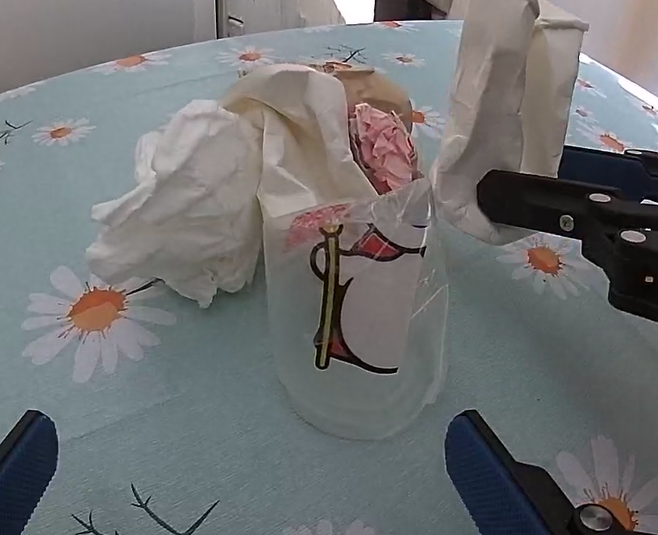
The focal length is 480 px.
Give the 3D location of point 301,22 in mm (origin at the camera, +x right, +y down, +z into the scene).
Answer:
(-43, -537, 964)

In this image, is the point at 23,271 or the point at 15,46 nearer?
the point at 23,271

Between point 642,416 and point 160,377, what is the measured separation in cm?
19.5

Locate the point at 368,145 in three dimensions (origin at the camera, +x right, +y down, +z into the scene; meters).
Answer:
(0.017, -0.048, 0.188)

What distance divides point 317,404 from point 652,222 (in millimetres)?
114

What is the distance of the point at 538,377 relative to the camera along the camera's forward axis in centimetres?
17.5

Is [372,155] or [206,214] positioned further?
[372,155]

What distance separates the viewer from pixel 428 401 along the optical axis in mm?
163

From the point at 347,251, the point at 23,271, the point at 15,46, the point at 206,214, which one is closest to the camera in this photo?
the point at 347,251

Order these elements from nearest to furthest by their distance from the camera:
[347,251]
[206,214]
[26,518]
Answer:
[26,518] < [347,251] < [206,214]

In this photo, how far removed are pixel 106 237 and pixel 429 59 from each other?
385 mm

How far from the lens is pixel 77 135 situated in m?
0.267

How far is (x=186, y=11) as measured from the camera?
0.713m

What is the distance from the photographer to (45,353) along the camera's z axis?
0.502ft

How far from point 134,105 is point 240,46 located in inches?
5.83

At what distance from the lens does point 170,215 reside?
14.4 cm

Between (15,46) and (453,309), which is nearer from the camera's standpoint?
(453,309)

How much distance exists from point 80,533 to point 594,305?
231 millimetres

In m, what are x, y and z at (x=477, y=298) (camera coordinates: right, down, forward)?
(0.065, 0.013, 0.203)

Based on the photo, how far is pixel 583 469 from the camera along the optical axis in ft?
0.483

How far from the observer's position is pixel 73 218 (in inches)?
8.24

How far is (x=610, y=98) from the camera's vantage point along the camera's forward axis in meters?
0.461

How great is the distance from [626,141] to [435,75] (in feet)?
0.624
